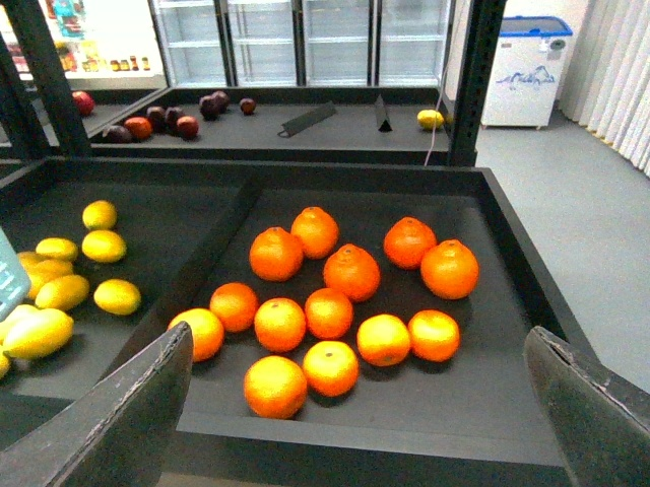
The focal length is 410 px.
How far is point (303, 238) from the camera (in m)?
0.780
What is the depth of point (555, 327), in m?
0.567
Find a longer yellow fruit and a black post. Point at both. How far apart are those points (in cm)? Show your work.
Longer yellow fruit: at (38, 333), depth ≈ 58.1 cm
Black post: at (472, 82), depth ≈ 94.6 cm
Gap across the image ≈ 92.1 cm
Depth gap = 94.6 - 58.1 = 36.5 cm
Distance = √(gap across the image² + depth gap²) = √(92.1² + 36.5²) = 99.1 cm
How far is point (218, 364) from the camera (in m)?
0.591
